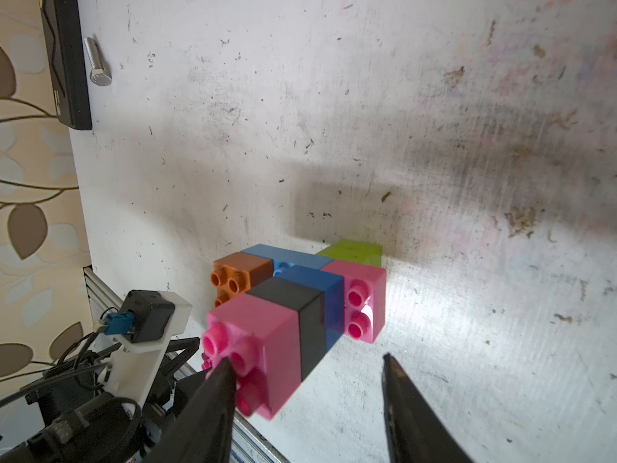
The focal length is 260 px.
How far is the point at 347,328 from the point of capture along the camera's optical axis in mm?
134

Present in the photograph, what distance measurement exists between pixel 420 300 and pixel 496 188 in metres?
0.08

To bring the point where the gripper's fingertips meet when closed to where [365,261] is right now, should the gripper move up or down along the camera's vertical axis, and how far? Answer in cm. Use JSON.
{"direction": "up", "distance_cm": 3.1}

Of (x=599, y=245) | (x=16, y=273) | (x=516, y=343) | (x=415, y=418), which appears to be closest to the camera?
(x=415, y=418)

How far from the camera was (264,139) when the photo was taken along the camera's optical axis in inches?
8.50

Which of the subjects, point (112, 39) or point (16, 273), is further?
point (16, 273)

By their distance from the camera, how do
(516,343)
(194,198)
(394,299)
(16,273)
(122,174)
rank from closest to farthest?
(516,343), (394,299), (194,198), (122,174), (16,273)

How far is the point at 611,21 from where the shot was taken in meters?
0.10

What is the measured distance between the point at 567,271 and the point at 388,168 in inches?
3.96

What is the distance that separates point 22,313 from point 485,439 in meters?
0.86

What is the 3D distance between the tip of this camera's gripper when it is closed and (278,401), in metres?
0.02

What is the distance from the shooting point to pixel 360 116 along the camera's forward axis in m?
0.17

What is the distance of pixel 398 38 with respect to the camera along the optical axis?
0.14 metres

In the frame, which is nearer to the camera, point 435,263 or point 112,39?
point 435,263

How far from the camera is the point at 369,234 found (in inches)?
7.06

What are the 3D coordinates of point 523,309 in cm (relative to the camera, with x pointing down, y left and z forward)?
(3.9, -11.5, 13.8)

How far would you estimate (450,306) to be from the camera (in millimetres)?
159

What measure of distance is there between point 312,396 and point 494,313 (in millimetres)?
174

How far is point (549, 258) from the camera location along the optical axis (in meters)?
0.13

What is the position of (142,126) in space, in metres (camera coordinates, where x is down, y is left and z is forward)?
(-0.123, 0.207, 0.323)

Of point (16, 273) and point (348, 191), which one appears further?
point (16, 273)

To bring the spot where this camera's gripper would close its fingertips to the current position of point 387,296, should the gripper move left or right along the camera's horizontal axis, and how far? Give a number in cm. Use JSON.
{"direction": "right", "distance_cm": 5.4}

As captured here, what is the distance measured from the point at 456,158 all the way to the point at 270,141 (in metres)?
0.14

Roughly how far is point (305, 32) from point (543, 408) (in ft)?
0.84

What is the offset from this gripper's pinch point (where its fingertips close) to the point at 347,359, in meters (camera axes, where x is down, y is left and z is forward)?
(0.048, -0.031, 0.116)

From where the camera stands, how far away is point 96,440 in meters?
0.22

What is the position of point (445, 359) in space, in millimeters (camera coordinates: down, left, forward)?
(76, -88, 167)
